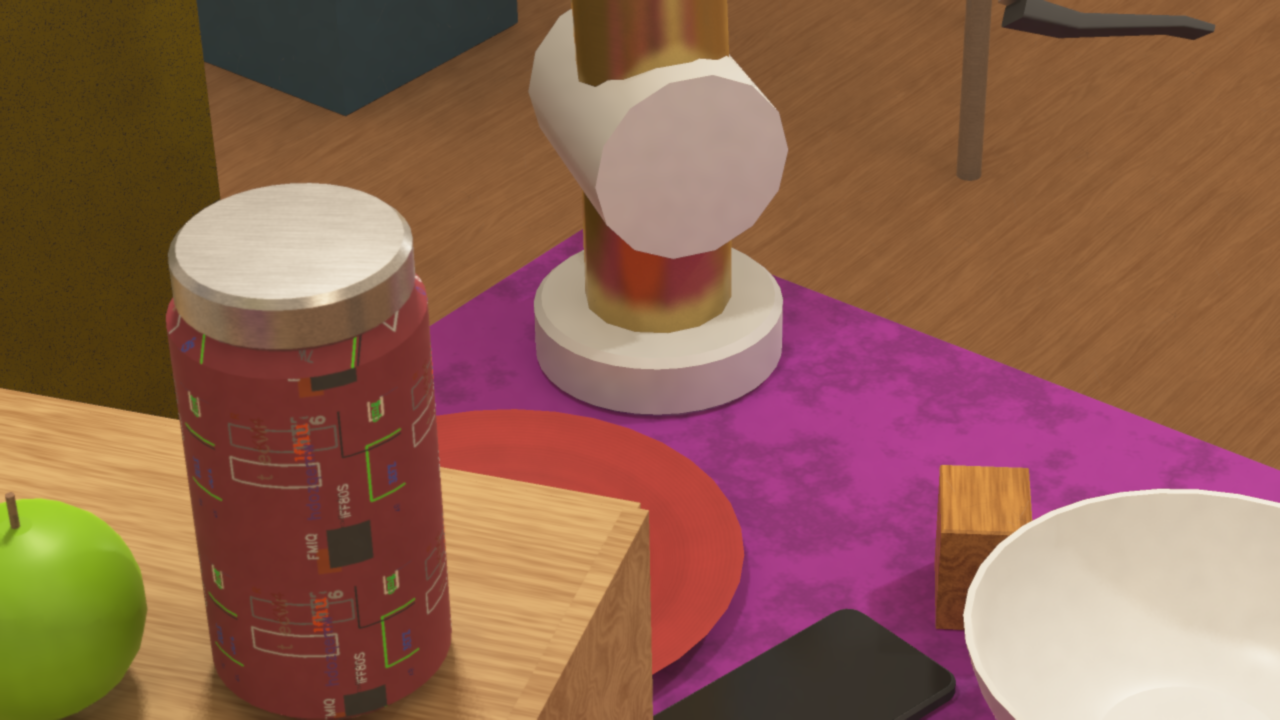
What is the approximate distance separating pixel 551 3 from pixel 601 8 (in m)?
2.11

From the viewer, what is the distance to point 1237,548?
1.13 meters

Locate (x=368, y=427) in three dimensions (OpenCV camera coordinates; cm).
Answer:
(-6.7, 1.7, 64.3)

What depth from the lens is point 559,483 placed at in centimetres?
124.7

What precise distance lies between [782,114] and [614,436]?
5.944ft

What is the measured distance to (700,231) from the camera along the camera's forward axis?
4.125ft

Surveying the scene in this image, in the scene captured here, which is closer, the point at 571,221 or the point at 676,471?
the point at 676,471

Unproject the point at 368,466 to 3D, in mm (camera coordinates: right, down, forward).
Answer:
(-68, 27, 649)

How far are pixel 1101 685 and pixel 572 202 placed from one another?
180.7cm

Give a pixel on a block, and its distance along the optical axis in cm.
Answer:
(973,529), 112.8 cm

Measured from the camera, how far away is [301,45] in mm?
3039

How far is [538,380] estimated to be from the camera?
4.371 ft

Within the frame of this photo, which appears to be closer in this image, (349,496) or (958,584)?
(349,496)

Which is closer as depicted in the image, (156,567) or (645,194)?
(156,567)

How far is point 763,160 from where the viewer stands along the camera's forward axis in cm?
124.8

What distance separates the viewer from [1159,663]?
1.13 metres

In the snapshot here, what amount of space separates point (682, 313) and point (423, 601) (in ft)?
2.05

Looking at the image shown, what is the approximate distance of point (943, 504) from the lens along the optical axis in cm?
114.3
